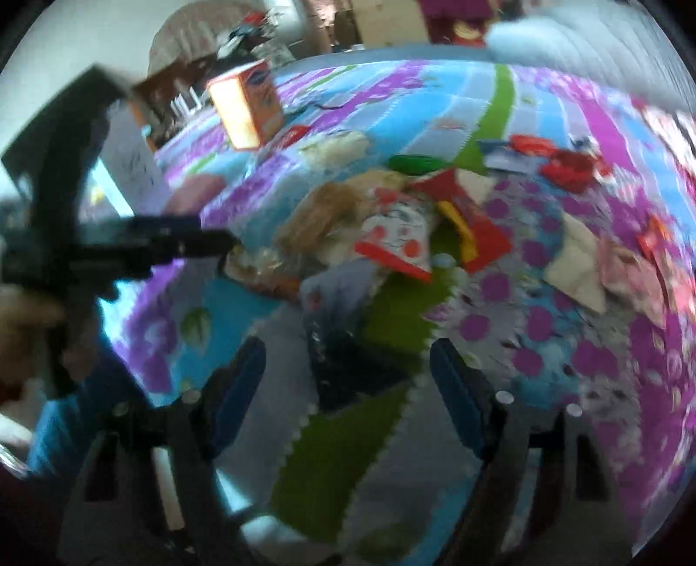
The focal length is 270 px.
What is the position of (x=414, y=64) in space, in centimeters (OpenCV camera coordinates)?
(19.8, -58.4, 54.5)

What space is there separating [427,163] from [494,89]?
0.34 m

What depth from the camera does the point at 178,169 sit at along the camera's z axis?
1.586 ft

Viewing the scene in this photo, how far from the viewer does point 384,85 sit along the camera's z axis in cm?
46.3

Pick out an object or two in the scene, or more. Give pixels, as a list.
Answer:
- dark packet [348, 369]

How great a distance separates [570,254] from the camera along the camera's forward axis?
0.485ft

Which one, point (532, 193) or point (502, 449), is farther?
point (532, 193)

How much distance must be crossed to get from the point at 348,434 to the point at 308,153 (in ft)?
0.98

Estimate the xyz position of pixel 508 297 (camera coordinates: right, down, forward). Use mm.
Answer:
(110, 13, 153)

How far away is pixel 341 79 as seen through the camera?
0.58 m

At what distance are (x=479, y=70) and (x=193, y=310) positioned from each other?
0.75 m

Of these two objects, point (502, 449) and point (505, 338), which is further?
point (505, 338)

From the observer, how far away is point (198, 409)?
6.7 cm

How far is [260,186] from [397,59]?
0.71 m

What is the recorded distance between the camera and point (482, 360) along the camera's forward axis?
13.5cm

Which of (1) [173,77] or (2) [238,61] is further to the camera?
(2) [238,61]

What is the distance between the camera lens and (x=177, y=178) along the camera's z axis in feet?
1.47

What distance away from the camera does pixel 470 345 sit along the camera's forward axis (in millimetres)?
143
